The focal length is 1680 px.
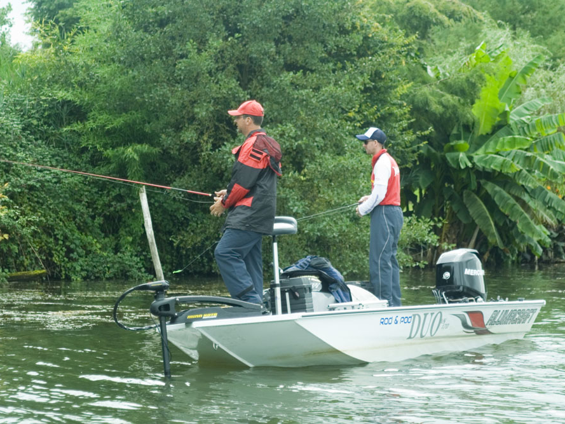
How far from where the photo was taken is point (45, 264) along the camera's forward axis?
35.6 metres

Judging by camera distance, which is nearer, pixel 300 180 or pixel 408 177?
pixel 300 180

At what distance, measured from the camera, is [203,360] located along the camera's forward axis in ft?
48.3

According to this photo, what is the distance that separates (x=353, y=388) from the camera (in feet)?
42.8

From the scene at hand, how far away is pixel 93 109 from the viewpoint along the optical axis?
39.6 m

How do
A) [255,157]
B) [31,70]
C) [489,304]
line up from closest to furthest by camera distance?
[255,157], [489,304], [31,70]

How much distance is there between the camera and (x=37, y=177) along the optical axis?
36711 millimetres

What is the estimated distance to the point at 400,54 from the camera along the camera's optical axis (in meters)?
46.0

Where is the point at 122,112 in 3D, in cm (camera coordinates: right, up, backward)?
(-373, 232, -3911)

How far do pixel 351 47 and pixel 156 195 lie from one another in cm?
627

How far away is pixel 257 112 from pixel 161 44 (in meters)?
23.0

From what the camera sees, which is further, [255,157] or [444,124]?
[444,124]

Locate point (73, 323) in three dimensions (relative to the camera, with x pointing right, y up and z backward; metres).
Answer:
(-2.60, -1.39, -20.93)

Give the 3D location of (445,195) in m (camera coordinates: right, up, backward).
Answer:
(4.91, 0.50, -50.51)

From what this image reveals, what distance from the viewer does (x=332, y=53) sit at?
136ft

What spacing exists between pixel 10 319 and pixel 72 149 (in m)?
19.6

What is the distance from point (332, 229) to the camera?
3459 centimetres

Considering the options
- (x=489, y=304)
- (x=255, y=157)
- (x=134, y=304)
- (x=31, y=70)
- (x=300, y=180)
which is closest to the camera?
(x=255, y=157)

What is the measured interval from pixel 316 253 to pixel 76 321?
593 inches

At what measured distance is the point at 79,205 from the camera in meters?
37.7

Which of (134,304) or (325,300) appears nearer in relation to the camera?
(325,300)

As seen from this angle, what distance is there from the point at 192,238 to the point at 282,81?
4642 mm

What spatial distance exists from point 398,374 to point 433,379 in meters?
0.63
